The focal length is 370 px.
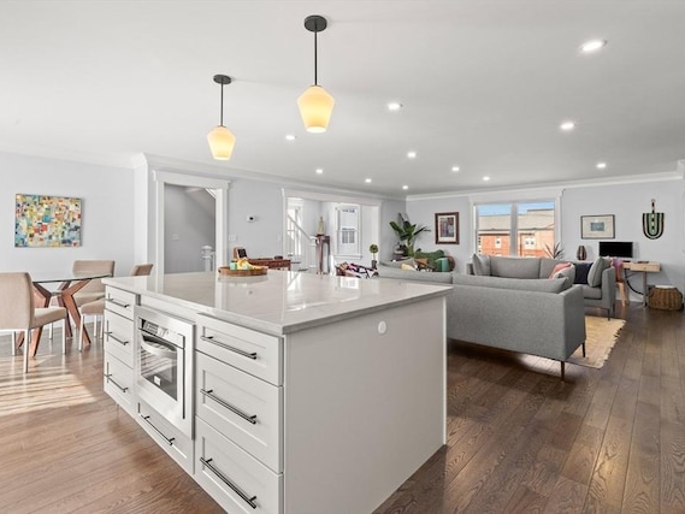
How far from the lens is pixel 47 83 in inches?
109

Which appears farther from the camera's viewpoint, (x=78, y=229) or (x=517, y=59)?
(x=78, y=229)

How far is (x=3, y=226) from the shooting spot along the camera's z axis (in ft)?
14.4

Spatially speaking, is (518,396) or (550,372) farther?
(550,372)

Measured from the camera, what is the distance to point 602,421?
2.38 metres

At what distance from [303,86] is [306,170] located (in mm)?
3423

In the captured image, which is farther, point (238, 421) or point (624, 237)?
point (624, 237)

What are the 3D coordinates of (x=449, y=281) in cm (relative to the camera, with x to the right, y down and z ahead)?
(109, 24, 379)

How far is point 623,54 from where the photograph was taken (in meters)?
2.47

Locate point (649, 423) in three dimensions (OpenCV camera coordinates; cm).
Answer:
(192, 104, 235)

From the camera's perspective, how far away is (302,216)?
1070cm

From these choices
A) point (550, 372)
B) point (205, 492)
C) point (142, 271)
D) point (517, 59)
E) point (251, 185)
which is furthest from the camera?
point (251, 185)

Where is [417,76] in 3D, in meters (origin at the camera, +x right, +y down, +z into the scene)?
(0.55, -1.34, 2.74)

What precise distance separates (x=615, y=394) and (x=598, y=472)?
4.02 ft

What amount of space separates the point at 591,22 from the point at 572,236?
6.56 meters

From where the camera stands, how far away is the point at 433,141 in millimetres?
4572

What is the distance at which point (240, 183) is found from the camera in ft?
20.7

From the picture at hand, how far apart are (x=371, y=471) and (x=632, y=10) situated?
268 centimetres

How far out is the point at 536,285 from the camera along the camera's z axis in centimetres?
329

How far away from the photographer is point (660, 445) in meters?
2.09

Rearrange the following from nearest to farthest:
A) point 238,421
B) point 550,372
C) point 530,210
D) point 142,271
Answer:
1. point 238,421
2. point 550,372
3. point 142,271
4. point 530,210

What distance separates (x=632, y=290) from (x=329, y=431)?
7813 mm

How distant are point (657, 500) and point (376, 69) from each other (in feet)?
9.29
